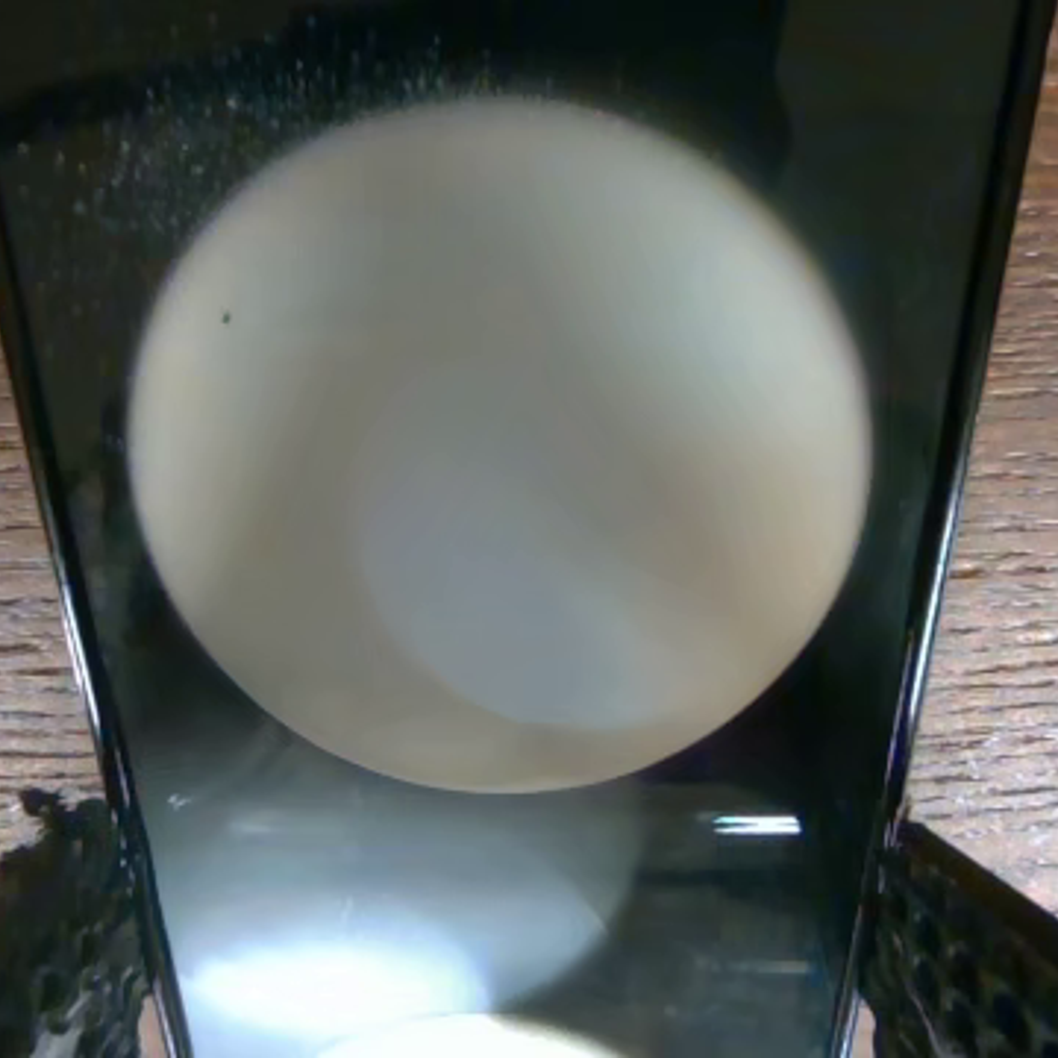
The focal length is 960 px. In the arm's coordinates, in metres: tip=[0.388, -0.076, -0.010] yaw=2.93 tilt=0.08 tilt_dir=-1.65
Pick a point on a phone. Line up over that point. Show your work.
Phone: at (618, 915)
Going straight down, the gripper lands at: (515, 869)
Gap right in the image ~ 0.010 m
Gap up in the image ~ -0.003 m
Image right, in the arm's axes = (cos(yaw), sin(yaw)) = (cos(2.93), sin(2.93)) = (-0.978, 0.210)
Image up, in the arm's axes = (-sin(yaw), cos(yaw)) = (-0.210, -0.978)
Move = gap right * image right + gap up * image up = 0.010 * (-0.978, 0.210) + (-0.003) * (-0.210, -0.978) = (-0.009, 0.005) m
Target = tip + move = (0.388, -0.076) + (-0.009, 0.005) = (0.379, -0.071) m
Distance to move = sqrt((-0.009)**2 + 0.005**2) = 0.010 m
Lined up before moving (within 0.02 m)? 0.010 < 0.02, so yes
